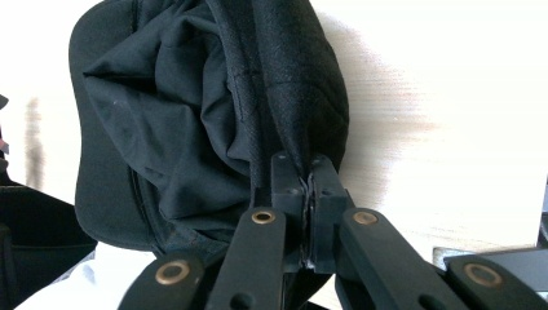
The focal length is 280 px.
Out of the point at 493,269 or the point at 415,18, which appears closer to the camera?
the point at 493,269

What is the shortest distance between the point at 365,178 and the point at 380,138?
0.03 meters

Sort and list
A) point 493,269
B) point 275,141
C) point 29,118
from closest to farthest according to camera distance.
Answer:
point 493,269 → point 275,141 → point 29,118

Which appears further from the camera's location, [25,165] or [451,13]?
[25,165]

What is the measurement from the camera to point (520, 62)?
0.13 meters

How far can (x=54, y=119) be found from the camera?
0.41 metres

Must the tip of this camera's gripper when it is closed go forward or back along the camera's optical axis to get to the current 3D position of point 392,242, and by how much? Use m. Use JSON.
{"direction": "back", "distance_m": 0.049}

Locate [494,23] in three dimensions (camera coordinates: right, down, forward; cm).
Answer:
(10.8, -6.4, 13.5)

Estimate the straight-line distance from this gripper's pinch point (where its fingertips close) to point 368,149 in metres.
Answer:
0.08

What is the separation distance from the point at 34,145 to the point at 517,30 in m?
0.61

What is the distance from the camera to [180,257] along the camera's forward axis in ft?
0.20

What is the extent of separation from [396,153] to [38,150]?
21.35 inches

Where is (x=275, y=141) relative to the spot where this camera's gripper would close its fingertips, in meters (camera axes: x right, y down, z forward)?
(-0.008, -0.014, 0.009)

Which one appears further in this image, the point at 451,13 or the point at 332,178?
the point at 451,13

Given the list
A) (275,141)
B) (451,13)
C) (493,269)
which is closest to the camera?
(493,269)

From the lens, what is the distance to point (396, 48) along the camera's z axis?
0.522 ft

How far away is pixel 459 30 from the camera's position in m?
0.14

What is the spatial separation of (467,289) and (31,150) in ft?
2.00

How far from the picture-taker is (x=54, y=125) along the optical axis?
414mm

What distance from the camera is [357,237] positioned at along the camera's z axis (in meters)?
0.07

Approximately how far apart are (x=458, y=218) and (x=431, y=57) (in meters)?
0.09

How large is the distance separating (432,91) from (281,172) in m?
0.11

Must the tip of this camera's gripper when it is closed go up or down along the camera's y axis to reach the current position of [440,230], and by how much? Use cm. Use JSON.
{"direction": "down", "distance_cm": 3.4}

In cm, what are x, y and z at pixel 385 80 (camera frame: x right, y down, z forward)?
(6.6, -4.4, 16.4)

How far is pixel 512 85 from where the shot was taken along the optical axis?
134 mm

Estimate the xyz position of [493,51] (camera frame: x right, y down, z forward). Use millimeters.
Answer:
(108, -51, 136)

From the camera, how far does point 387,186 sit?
170 millimetres
